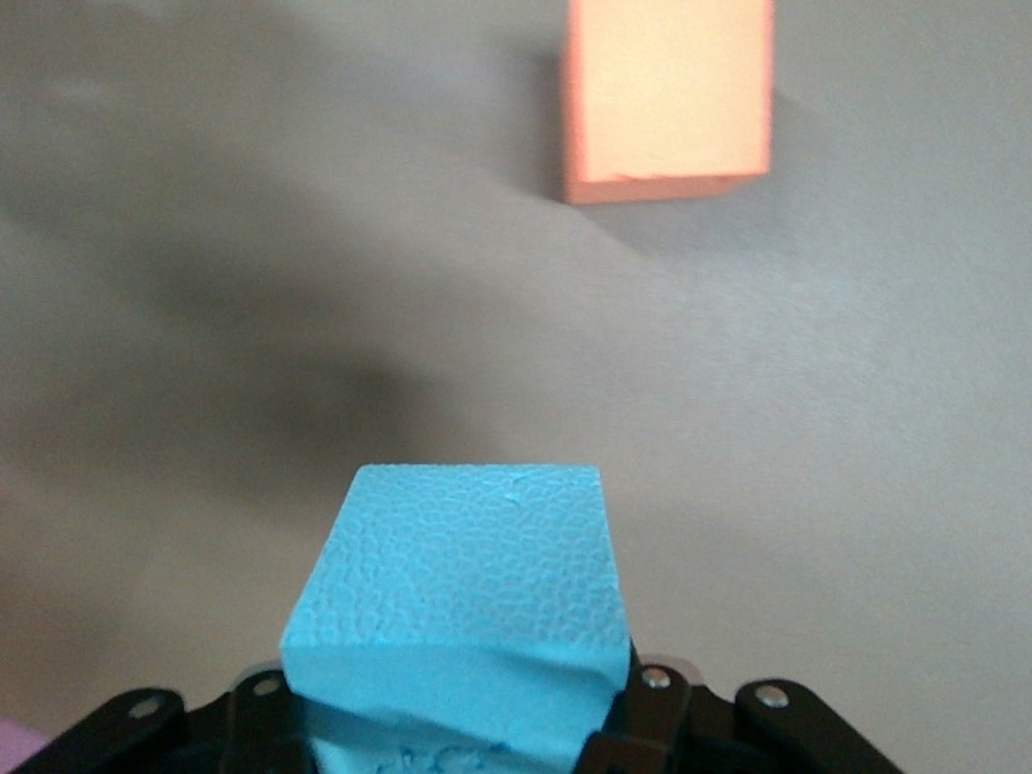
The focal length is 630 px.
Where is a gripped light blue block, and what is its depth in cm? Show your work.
Location: (457, 640)
Edges: (289, 620), (626, 620)
Apparent size = 626 − 289 = 337 px
Physical size ≈ 6.0 cm
Distance = focal length × physical size / apparent size = 630 × 6.0 / 337 = 11.2 cm
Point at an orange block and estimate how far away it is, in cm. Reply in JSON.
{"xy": [668, 84], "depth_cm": 20.3}
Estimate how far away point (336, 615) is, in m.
0.111
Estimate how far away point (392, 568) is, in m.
0.122
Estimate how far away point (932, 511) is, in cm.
28.1
